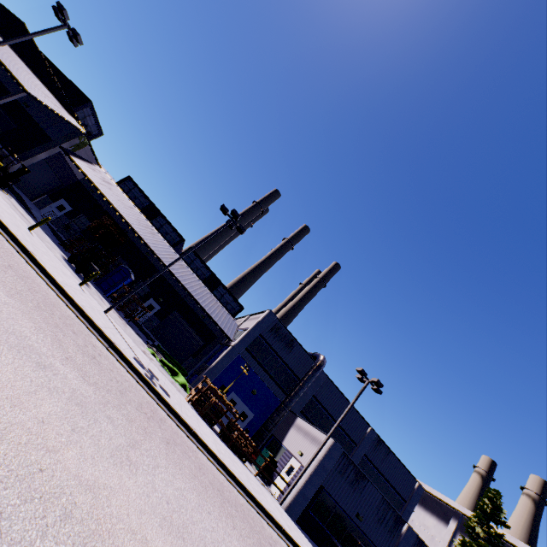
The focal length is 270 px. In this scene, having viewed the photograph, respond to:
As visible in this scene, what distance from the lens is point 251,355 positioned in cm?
2569

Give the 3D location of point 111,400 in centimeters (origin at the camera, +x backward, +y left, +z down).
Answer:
(-732, 433, 340)

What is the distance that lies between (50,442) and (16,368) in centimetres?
158

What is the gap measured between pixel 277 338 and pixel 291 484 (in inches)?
459

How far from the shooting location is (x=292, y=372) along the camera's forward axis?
87.6ft

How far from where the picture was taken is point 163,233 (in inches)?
1398

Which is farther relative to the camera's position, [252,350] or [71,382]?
[252,350]

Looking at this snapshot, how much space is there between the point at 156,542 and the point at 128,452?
201 cm

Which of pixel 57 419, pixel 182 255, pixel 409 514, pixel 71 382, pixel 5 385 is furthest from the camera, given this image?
pixel 409 514

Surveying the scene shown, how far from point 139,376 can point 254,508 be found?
24.3ft

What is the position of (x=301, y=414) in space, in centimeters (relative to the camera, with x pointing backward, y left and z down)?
(-2611, -265, 1350)

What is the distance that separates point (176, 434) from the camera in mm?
10172

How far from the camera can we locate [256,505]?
39.3 ft

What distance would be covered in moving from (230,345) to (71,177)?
24.9m

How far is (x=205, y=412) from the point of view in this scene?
54.5ft

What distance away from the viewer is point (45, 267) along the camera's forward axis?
11211 millimetres

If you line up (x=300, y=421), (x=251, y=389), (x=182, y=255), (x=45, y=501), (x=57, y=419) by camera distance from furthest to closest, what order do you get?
(x=251, y=389), (x=300, y=421), (x=182, y=255), (x=57, y=419), (x=45, y=501)

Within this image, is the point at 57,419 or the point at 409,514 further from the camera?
the point at 409,514

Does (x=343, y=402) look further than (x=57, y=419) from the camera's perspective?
Yes

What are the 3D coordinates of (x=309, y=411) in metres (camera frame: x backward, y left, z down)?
(-26.58, -3.53, 13.41)

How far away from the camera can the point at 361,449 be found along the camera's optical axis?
2720 cm

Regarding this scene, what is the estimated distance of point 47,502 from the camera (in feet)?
10.6

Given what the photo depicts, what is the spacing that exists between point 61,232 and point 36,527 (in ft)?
110
